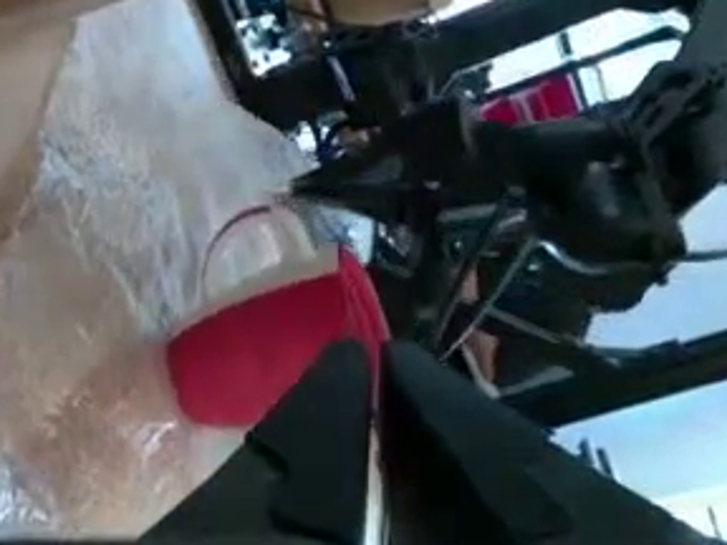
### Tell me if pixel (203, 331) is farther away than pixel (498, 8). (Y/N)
N.

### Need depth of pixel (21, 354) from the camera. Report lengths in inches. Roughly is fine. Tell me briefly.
It's about 12 in away.

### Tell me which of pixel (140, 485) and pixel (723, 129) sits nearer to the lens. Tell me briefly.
Closer: pixel (140, 485)

